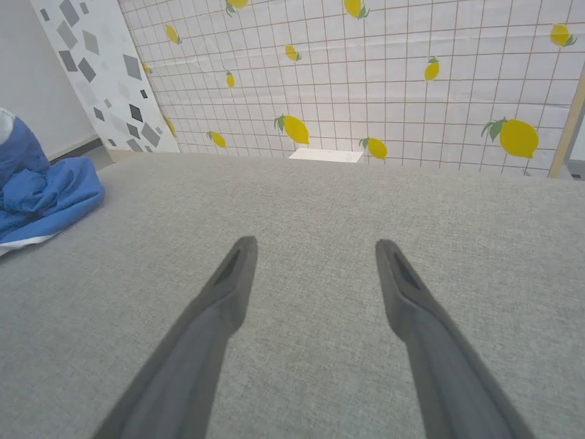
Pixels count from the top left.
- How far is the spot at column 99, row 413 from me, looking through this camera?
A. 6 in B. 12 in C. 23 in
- A
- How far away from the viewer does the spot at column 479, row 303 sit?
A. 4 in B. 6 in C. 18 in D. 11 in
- B
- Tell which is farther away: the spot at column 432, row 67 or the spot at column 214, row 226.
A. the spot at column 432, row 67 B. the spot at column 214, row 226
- A
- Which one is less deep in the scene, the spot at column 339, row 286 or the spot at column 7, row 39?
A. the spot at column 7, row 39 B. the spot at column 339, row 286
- B
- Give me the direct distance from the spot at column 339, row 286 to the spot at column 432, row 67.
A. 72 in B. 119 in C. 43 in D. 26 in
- D
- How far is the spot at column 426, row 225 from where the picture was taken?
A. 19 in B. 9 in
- B
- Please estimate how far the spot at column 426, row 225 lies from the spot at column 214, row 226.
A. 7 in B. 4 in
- A
